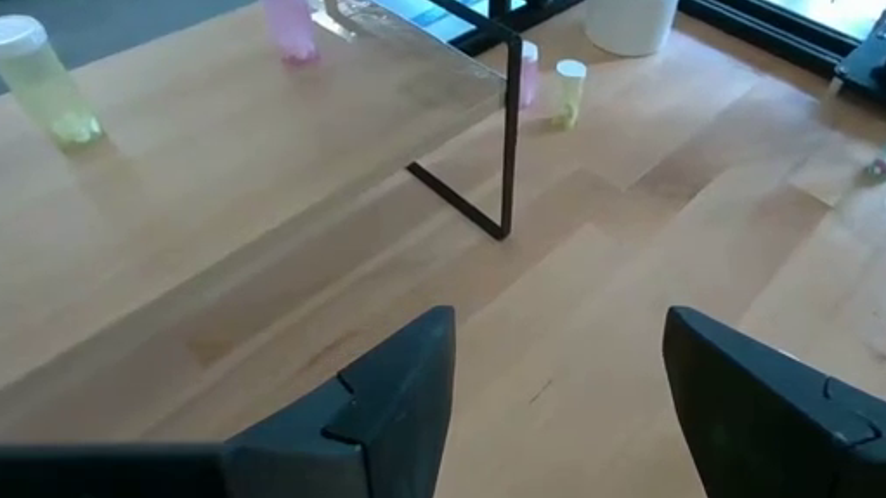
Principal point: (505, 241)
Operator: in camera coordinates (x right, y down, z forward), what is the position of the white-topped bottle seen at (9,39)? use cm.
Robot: -22.8, -9.3, 25.5
